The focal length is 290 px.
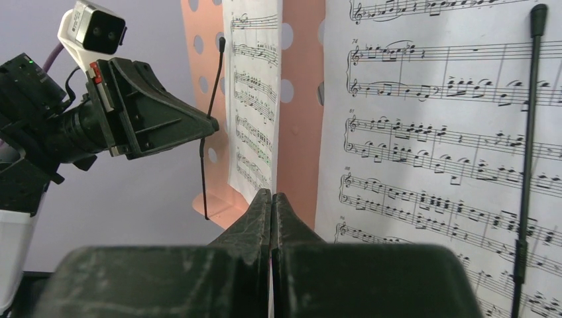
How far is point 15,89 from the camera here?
0.274 m

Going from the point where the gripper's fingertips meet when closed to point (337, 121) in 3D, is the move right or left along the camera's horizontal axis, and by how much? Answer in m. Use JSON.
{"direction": "right", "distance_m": 0.046}

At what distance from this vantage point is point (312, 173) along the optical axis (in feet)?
0.792

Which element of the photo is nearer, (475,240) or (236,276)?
(236,276)

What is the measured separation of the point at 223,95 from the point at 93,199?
0.576m

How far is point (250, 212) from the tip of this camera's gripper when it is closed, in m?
0.040

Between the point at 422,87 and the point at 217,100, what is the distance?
0.213 metres

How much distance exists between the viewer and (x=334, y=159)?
217 millimetres

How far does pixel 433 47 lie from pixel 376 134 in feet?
0.196

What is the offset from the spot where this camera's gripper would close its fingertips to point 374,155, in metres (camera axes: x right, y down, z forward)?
(0.069, -0.023, 0.046)

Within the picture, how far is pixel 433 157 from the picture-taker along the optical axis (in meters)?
0.170

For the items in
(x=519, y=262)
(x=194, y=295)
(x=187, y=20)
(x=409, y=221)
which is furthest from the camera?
(x=187, y=20)

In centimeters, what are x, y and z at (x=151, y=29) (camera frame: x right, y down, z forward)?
(-27.4, -28.9, 61.8)

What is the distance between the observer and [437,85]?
15.9cm

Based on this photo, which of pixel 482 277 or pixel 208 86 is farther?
pixel 208 86

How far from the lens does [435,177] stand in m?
0.172

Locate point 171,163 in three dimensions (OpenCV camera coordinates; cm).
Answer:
(-28.6, 0.4, 77.1)

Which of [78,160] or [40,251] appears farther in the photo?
[40,251]

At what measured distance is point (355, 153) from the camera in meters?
0.204

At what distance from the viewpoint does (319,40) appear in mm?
205

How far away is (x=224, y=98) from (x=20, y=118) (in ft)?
0.672

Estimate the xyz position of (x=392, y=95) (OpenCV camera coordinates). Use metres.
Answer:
(0.071, -0.041, 0.177)

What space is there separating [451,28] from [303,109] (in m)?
0.112

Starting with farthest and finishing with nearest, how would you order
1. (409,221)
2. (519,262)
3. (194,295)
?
1. (409,221)
2. (519,262)
3. (194,295)

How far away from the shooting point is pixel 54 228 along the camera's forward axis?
0.672 meters

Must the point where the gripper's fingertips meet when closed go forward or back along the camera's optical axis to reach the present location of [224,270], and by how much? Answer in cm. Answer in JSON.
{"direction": "back", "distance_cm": 11.4}

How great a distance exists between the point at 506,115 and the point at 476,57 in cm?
3.3
